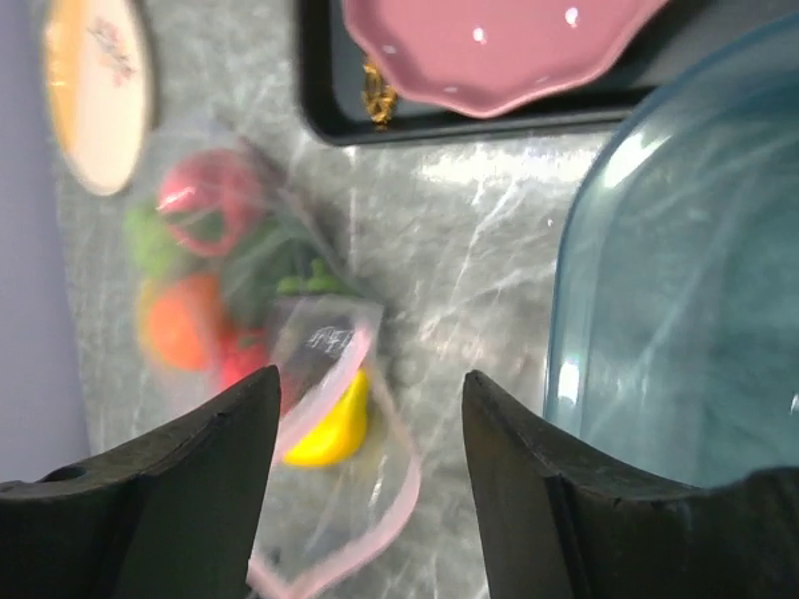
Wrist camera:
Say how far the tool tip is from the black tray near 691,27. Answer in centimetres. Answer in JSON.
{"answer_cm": 19.7}
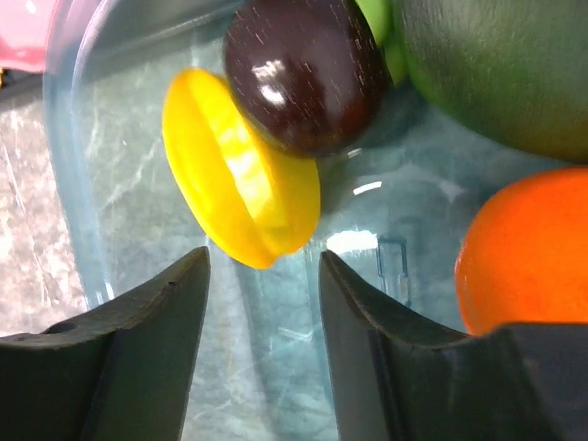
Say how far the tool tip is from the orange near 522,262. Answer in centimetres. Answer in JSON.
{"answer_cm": 8.5}
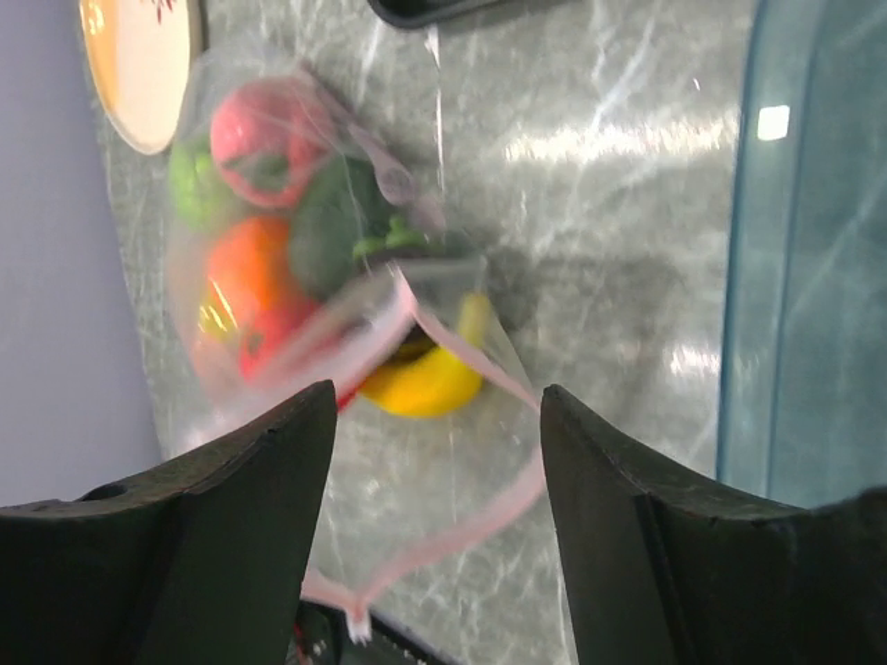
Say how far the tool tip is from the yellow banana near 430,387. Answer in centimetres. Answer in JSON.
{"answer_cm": 13.9}
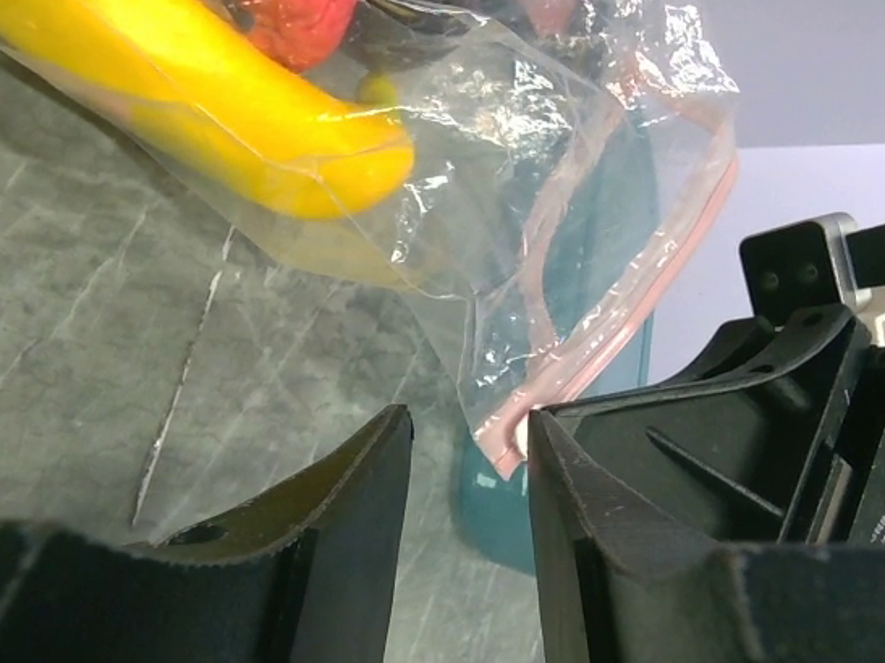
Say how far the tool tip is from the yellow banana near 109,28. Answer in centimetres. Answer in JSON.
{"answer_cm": 11.8}
